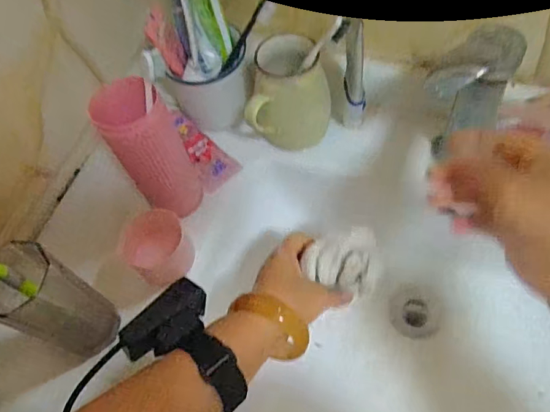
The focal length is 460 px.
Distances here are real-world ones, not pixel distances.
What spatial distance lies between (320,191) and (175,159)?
0.196 metres

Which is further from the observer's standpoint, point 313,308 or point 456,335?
point 456,335

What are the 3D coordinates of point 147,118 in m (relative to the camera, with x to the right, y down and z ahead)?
(-0.112, -0.077, 0.410)

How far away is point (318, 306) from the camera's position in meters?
0.413

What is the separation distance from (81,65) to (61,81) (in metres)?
0.031

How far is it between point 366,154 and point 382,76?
0.094 m

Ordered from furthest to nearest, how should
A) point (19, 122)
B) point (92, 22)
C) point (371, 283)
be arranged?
1. point (371, 283)
2. point (92, 22)
3. point (19, 122)

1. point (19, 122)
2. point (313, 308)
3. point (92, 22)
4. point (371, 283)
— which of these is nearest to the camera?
point (313, 308)

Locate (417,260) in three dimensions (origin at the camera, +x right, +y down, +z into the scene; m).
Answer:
(0.180, 0.069, 0.569)

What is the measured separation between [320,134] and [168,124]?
0.574ft

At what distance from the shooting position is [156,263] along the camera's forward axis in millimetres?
465

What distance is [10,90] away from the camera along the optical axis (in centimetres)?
44.0

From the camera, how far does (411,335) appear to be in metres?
0.548

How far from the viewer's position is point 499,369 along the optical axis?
0.492 metres

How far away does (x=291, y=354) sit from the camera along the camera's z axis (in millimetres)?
377

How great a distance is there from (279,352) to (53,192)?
0.314 m

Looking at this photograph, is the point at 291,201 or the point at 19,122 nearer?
the point at 19,122

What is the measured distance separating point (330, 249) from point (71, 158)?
0.315m

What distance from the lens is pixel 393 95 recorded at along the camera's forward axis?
21.19 inches

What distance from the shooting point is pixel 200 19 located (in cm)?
51.6

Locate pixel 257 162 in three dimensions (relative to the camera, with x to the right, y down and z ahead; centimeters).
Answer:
(-2.0, -5.1, 54.2)

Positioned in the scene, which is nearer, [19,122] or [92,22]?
[19,122]

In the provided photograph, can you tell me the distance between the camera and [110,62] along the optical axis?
0.536 m
